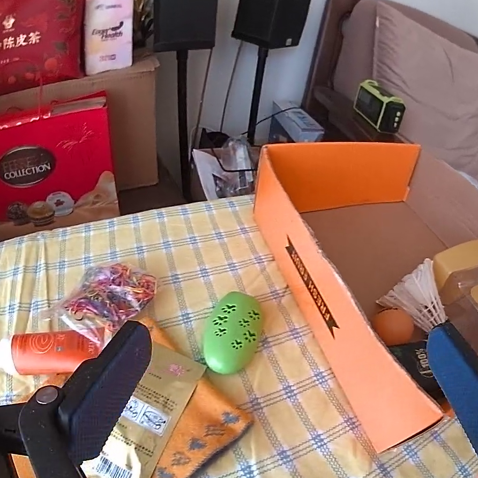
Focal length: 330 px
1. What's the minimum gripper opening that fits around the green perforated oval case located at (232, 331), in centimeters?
About 4.6 centimeters.
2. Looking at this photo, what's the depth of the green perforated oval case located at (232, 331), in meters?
About 0.243 meters.
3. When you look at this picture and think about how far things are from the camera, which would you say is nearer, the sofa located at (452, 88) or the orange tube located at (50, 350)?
The orange tube.
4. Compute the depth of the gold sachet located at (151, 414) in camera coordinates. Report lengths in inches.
About 7.5 inches.
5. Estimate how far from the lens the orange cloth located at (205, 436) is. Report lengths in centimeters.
About 18.6 centimeters.
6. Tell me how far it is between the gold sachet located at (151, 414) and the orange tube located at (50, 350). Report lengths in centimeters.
About 9.2 centimeters.
